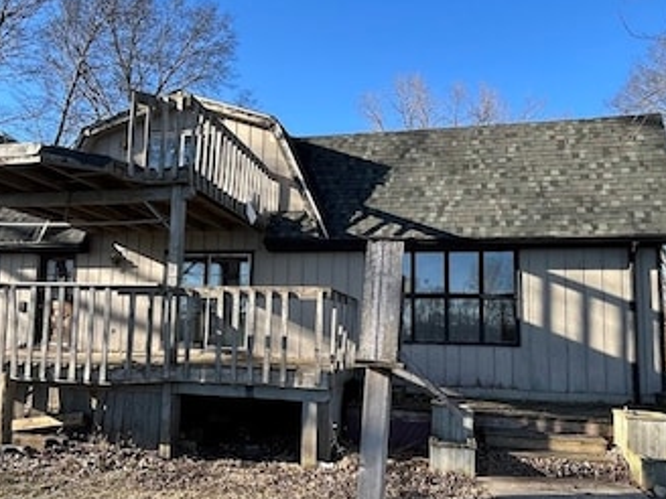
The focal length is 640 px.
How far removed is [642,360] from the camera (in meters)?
10.6

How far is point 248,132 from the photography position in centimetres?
1330

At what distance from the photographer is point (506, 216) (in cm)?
1159

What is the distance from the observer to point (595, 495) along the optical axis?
6.83 metres

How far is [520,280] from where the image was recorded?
11.3 m

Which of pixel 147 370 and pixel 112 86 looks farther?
pixel 112 86

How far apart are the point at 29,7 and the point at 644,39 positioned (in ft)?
90.5

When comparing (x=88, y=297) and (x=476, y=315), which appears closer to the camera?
(x=88, y=297)

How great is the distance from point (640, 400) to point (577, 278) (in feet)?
7.01

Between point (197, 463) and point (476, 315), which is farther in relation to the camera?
point (476, 315)

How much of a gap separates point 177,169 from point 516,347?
6.36 m

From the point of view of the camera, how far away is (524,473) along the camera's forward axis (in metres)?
7.87

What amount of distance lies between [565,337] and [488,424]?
9.49 feet

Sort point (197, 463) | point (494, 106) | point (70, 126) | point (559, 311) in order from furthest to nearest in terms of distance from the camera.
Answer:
point (494, 106) → point (70, 126) → point (559, 311) → point (197, 463)

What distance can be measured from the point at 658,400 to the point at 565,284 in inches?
88.2

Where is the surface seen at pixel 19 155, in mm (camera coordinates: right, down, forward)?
(-4259, -1278, 8487)

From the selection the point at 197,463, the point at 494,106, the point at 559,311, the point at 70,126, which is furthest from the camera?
the point at 494,106

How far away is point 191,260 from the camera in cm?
1272

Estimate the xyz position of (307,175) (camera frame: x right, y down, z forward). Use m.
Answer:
(-0.55, -1.51, 13.33)

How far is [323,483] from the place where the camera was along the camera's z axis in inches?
278

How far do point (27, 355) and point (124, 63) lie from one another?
2324cm

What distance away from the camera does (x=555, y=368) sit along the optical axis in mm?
10926

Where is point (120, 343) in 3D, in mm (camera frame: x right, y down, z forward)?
(-4014, 1782, 11818)
